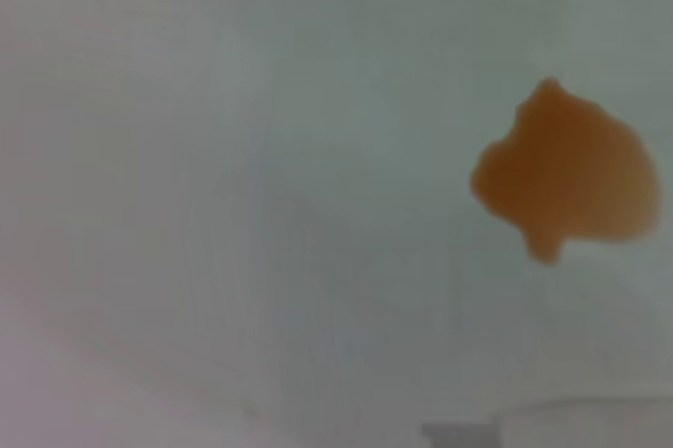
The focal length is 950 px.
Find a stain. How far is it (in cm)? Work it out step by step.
Pixel: (570, 175)
Endpoints: (514, 125), (627, 237)
Span in the image = sqrt((627 - 514)**2 + (237 - 125)**2) = 159 px
Real span ~ 4.6 cm
Distance = focal length * real span / span in the image = 950 * 4.6 / 159 = 27.5 cm
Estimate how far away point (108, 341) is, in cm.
22.9
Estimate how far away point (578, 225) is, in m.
0.269
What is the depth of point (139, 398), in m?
0.224
